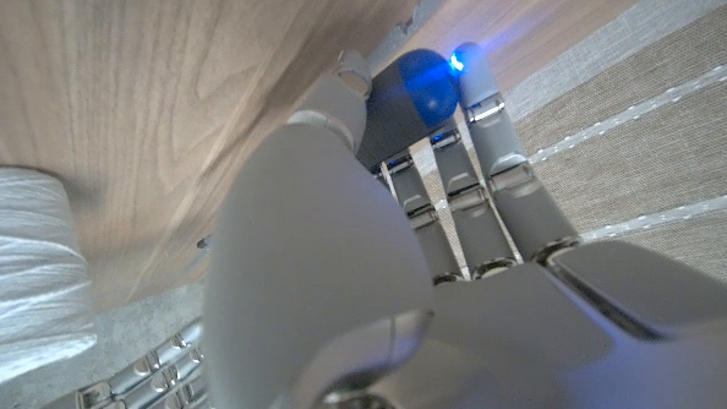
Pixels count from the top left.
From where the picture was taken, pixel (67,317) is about 14.5 cm away.
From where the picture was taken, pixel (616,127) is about 30.5 cm away.
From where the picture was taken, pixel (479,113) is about 11.4 cm away.
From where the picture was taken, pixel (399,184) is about 14.1 cm away.
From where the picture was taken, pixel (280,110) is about 20.7 cm away.
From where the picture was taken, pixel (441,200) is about 43.8 cm away.
